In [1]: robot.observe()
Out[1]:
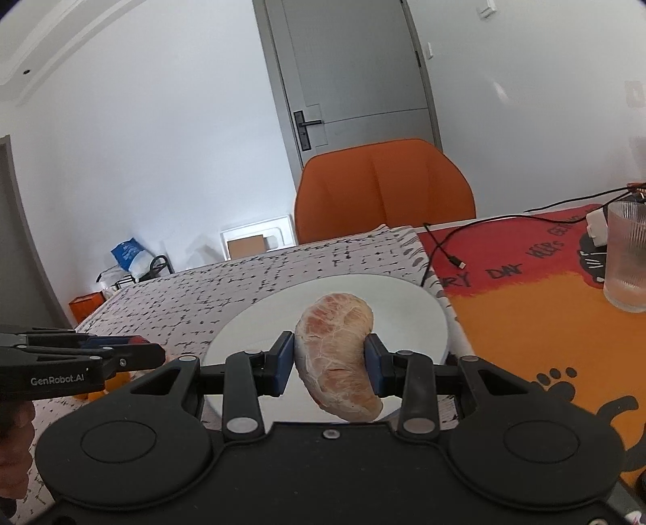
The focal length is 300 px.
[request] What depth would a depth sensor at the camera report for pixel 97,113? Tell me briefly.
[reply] Around 145.6 cm.
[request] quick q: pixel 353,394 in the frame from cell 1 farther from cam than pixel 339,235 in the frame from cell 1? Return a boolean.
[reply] false
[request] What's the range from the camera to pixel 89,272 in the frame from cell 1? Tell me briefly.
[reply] It's roughly 195.2 cm from the lens.
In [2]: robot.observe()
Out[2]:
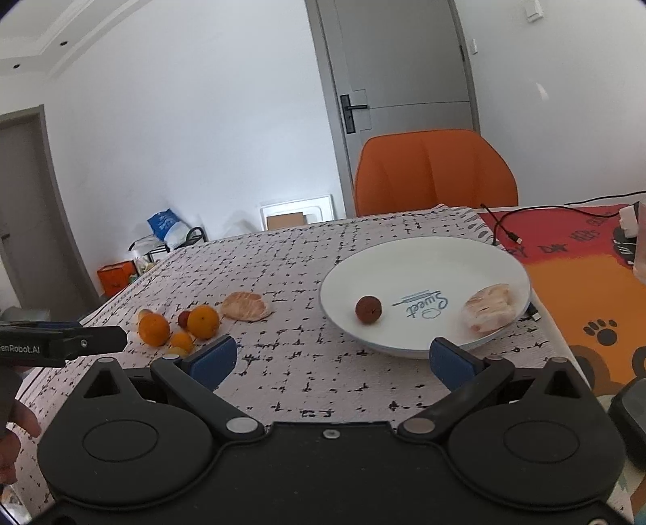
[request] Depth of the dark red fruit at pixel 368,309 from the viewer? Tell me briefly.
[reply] Depth: 27.8 cm.
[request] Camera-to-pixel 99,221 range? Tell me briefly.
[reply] Roughly 206.7 cm from the viewpoint.
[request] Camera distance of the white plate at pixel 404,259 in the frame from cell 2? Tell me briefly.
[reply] Roughly 35.9 cm from the viewpoint.
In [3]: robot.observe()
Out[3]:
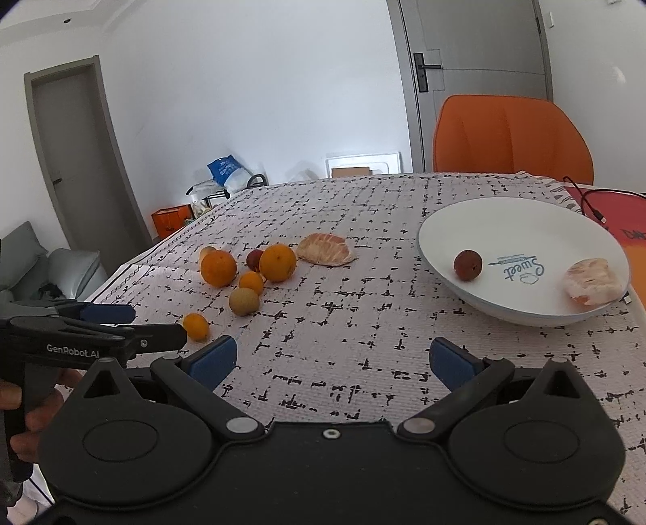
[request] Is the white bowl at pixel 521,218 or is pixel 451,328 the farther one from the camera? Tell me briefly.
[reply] The white bowl at pixel 521,218 is farther.
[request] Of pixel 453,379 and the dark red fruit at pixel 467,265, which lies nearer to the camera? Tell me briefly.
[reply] That's pixel 453,379.
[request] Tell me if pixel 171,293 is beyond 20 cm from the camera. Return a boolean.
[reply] true
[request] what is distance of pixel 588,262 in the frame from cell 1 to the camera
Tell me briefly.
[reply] 29.9 cm.
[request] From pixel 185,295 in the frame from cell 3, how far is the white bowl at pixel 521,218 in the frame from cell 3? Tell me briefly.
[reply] approx 39.4 cm
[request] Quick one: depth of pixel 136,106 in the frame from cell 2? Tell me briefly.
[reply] Roughly 163.0 cm.
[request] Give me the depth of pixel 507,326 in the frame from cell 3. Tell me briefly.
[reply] About 19.7 cm from the camera.
